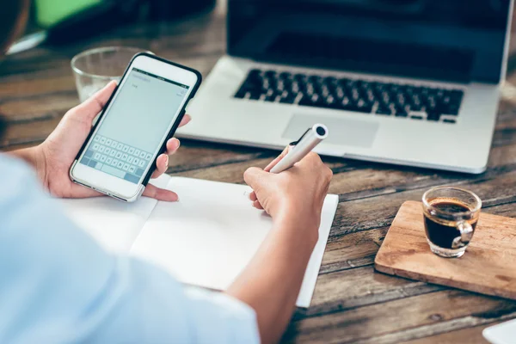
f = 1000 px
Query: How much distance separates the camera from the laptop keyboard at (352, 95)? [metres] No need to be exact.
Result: 1.10 metres
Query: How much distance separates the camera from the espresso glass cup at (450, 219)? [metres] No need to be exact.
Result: 0.82 metres
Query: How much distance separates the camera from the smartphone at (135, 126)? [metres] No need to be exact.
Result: 0.92 metres
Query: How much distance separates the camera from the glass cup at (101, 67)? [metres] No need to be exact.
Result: 1.11 metres
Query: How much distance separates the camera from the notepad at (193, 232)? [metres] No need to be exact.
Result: 0.87 metres
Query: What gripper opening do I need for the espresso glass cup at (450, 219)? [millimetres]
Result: 58 millimetres
